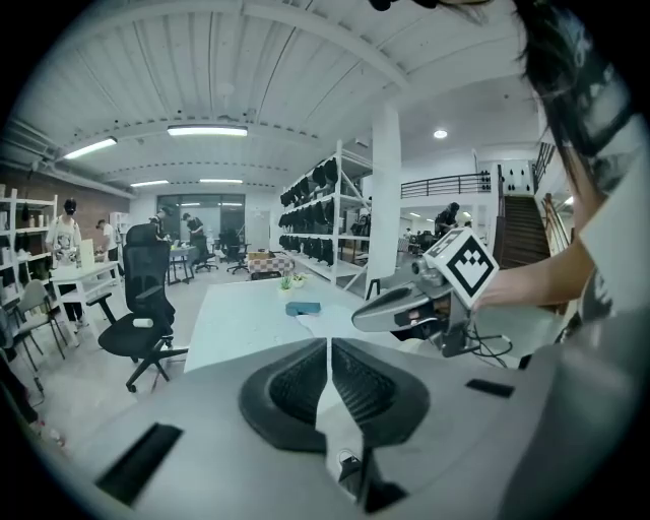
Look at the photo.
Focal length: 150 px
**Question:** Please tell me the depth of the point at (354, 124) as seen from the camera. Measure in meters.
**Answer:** 2.00 m

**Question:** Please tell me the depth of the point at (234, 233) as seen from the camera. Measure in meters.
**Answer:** 3.83 m

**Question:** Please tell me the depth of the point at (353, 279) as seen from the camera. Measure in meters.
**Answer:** 1.77 m

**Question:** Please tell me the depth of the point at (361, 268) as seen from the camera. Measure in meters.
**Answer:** 1.87 m

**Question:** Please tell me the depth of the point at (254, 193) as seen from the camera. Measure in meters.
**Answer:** 4.70 m

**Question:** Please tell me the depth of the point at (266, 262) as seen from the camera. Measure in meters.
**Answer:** 2.15 m

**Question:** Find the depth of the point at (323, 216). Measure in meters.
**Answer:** 1.69 m

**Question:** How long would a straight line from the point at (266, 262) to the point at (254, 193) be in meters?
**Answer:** 3.81 m

